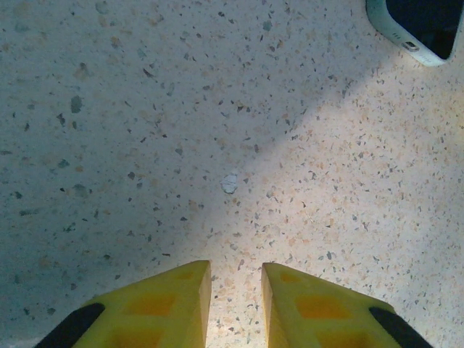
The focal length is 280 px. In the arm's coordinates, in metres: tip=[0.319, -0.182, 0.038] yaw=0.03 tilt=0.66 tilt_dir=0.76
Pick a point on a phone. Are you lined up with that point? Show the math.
Phone: at (424, 27)
Going straight down, the gripper lands at: (203, 253)
Gap right in the picture ≈ 0.131 m
Gap up in the picture ≈ 0.114 m
Picture right, in the arm's axes = (cos(yaw), sin(yaw)) = (cos(0.03), sin(0.03)) = (1.000, 0.030)
Picture up, in the arm's axes = (-sin(yaw), cos(yaw)) = (-0.030, 1.000)
Move = gap right × picture right + gap up × picture up = 0.131 × (1.000, 0.030) + 0.114 × (-0.030, 1.000) = (0.128, 0.118) m
Target = tip + move = (0.319, -0.182) + (0.128, 0.118) = (0.447, -0.064) m
Distance to move = √(0.128² + 0.118²) = 0.174 m
Lined up (within 0.02 m)? 0.174 ≥ 0.02, so no
